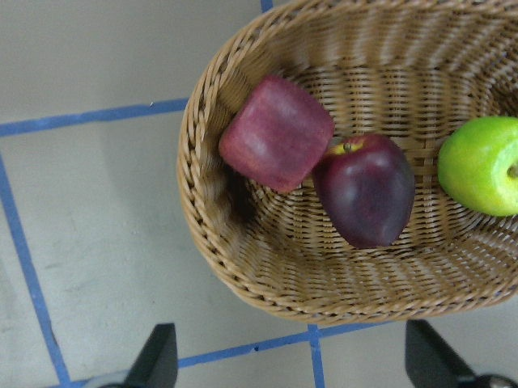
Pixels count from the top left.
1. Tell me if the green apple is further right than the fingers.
yes
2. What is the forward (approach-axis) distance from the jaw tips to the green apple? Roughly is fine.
around 14 centimetres
